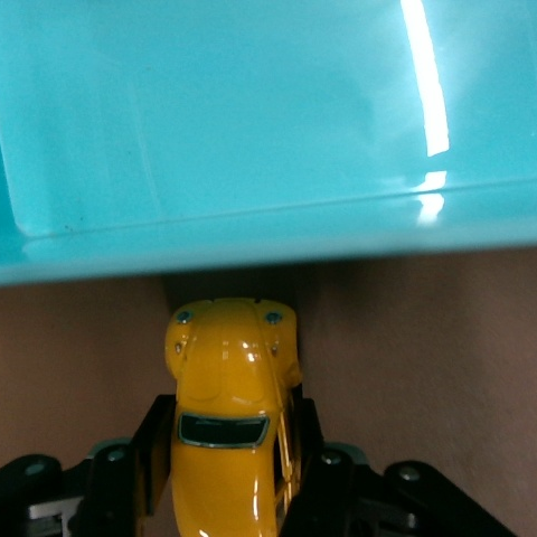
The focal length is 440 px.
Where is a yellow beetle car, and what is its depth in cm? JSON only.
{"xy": [232, 355], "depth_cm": 14.6}
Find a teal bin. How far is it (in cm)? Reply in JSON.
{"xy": [113, 137], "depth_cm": 19.1}
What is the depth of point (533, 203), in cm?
15.3
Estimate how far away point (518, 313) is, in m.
0.16
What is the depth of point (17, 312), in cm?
22.0
